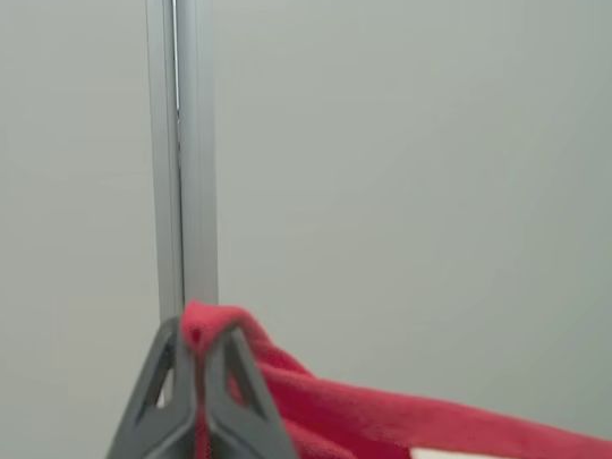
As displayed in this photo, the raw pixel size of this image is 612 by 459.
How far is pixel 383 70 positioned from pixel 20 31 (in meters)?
0.42

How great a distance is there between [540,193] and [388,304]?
0.29m

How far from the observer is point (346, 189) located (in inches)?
27.68

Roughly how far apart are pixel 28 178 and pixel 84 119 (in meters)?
0.08

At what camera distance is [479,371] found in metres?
0.81

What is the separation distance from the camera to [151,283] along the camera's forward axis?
60.0cm

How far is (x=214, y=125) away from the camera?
62.3cm

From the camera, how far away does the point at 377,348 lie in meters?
0.73

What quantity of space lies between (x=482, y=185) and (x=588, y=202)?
0.675 ft

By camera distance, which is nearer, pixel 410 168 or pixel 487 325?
pixel 410 168

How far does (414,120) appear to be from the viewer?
746 mm

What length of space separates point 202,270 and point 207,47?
24.4 cm

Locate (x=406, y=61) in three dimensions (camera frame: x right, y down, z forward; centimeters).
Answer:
(12.0, -20.5, 73.7)

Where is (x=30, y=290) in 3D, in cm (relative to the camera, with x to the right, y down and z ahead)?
(-28.4, 6.1, 53.6)

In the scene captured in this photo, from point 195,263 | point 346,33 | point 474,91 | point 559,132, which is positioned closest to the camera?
point 195,263

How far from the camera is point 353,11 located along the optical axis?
0.70 meters

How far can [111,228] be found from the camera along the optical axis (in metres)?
0.58

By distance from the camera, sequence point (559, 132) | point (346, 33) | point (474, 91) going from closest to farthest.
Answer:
1. point (346, 33)
2. point (474, 91)
3. point (559, 132)

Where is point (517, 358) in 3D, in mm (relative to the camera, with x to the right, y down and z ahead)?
(305, 190, 847)

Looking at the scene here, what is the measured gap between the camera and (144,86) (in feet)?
1.95

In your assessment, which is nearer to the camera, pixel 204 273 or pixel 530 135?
pixel 204 273

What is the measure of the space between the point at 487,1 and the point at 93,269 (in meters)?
0.61

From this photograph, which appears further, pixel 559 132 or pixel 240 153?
pixel 559 132
